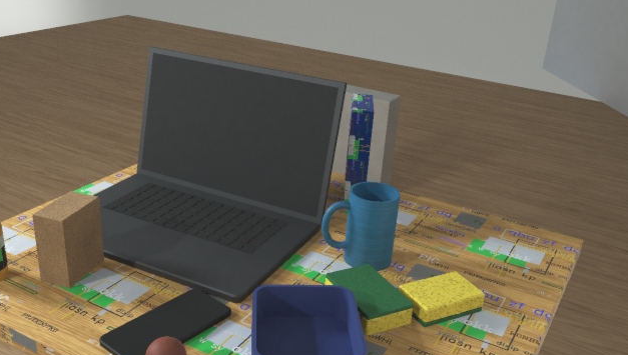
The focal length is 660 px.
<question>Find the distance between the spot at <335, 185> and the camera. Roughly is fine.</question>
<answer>about 46 inches</answer>
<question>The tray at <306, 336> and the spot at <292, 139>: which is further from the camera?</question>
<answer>the spot at <292, 139></answer>
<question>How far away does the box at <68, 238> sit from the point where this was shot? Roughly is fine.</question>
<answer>about 32 inches</answer>
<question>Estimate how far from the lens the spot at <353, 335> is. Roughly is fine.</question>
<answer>about 29 inches</answer>
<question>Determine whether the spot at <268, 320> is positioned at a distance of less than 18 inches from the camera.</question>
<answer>no</answer>
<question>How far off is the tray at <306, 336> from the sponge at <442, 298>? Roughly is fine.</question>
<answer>about 7 inches</answer>
